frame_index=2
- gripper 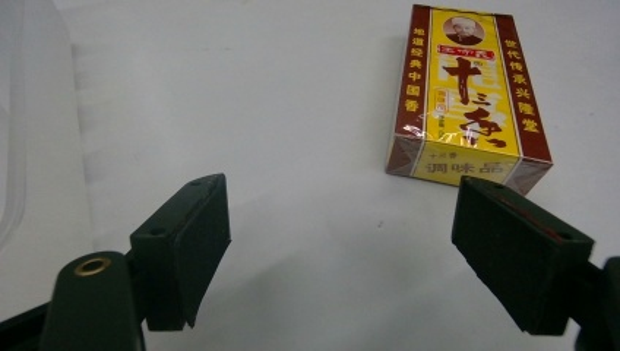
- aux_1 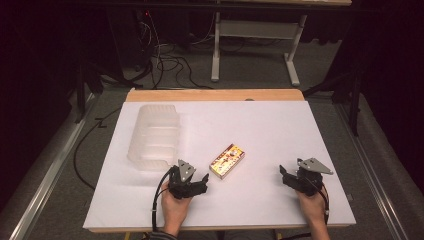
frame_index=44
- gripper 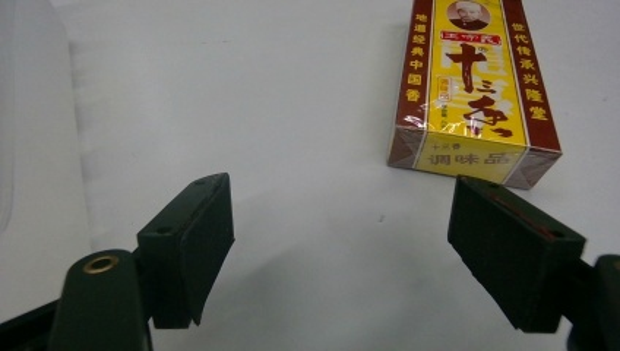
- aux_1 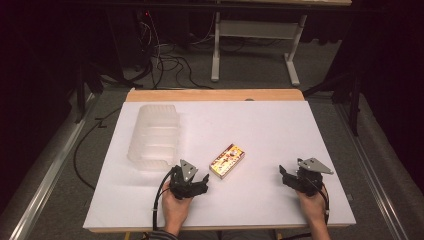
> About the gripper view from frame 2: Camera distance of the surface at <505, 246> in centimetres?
7.5cm.
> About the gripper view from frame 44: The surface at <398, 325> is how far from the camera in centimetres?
10.1cm.
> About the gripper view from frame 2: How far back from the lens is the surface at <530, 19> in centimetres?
22.9cm.
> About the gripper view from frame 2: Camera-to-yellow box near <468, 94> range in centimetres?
13.9cm.
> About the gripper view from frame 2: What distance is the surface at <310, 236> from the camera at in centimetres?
12.4cm.
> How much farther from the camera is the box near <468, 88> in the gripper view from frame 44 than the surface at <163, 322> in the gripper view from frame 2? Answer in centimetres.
6.2cm.
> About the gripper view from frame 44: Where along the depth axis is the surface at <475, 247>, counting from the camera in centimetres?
8.5cm.
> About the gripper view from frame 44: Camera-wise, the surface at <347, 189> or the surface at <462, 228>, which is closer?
The surface at <462, 228>.
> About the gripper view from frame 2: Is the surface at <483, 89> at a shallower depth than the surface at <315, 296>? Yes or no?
No.
